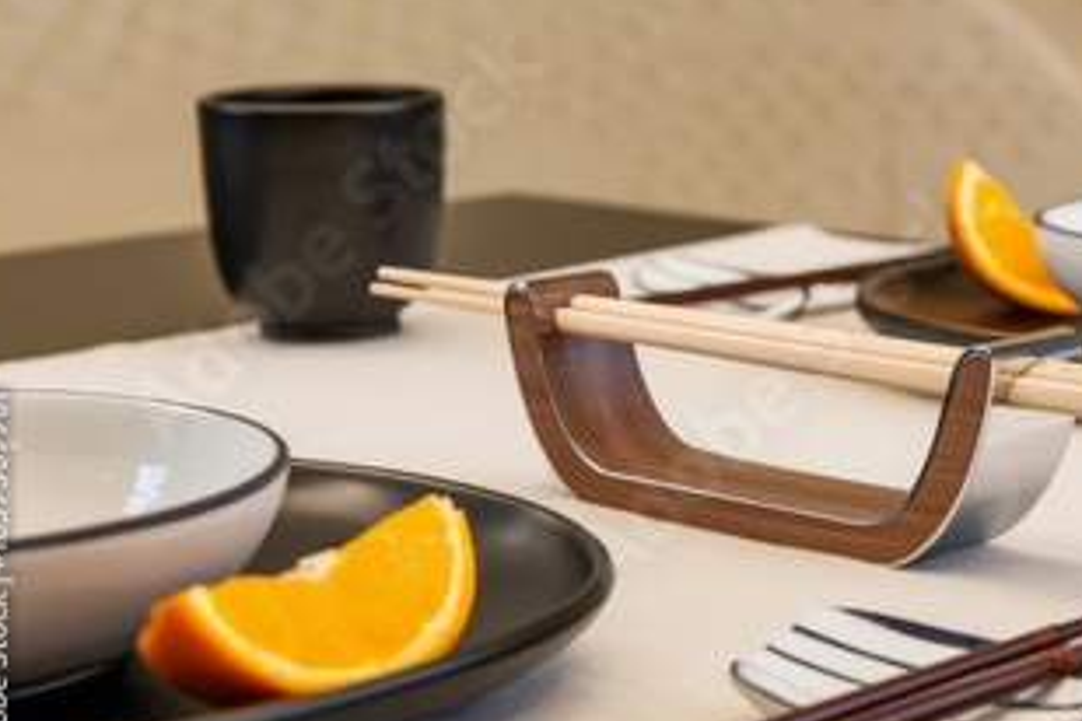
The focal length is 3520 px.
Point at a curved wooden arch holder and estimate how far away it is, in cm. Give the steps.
Location: (779, 498)
Endpoints: (526, 407), (1038, 491)
Apparent size = sqrt((1038 - 526)^2 + (491 - 407)^2) = 519 px
Actual size ≈ 13.4 cm
Distance = focal length * actual size / apparent size = 3520 * 13.4 / 519 = 90.9 cm
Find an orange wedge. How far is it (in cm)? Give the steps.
Location: (323, 614)
Endpoints: (148, 666), (474, 565)
Apparent size = sqrt((474 - 148)^2 + (666 - 565)^2) = 341 px
Actual size ≈ 7.1 cm
Distance = focal length * actual size / apparent size = 3520 * 7.1 / 341 = 73.3 cm
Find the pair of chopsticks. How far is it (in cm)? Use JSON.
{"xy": [905, 365], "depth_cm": 88.5}
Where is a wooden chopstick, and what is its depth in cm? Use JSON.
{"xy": [912, 351], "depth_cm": 88.8}
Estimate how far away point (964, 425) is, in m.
0.855
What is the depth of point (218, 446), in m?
0.781
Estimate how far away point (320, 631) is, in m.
0.727
